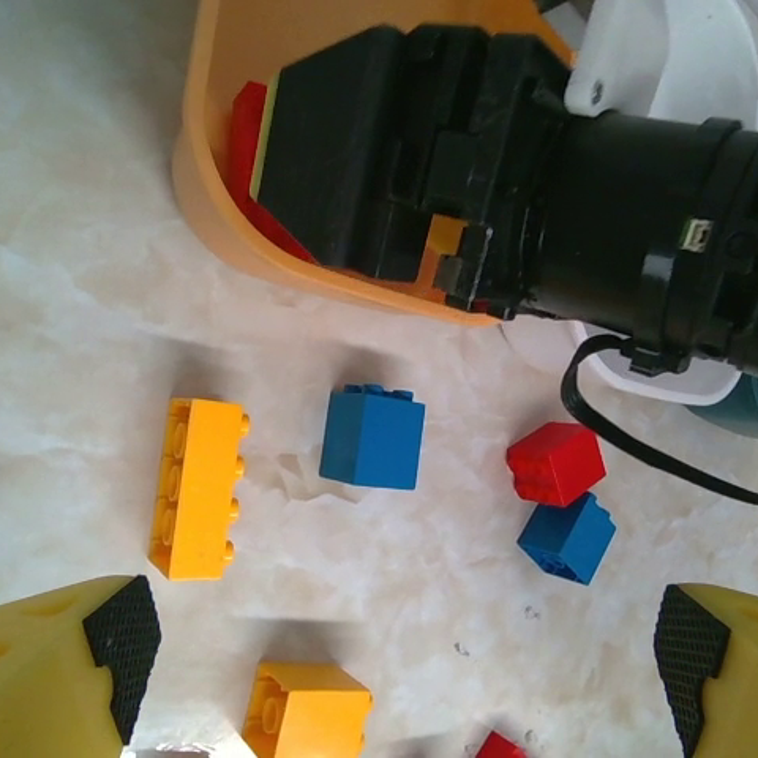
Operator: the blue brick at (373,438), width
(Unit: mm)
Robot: 44 millimetres
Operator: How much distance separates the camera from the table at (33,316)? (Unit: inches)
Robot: 8.6 inches
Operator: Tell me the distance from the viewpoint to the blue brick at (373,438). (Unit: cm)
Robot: 26.0 centimetres
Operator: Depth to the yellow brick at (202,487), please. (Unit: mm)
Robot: 219 millimetres
